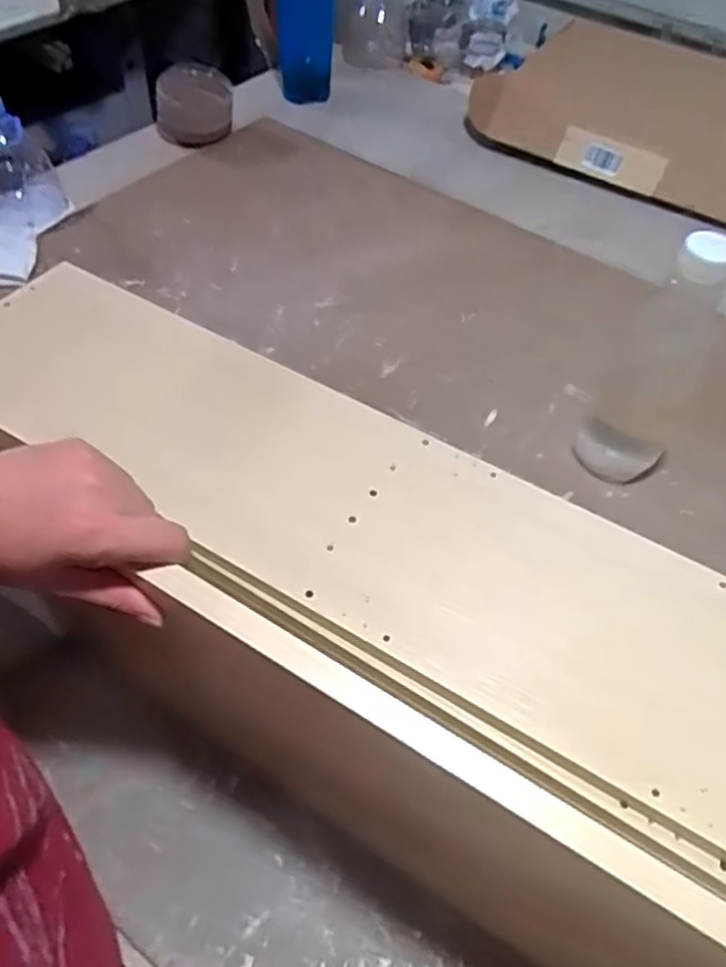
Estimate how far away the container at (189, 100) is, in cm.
104.4
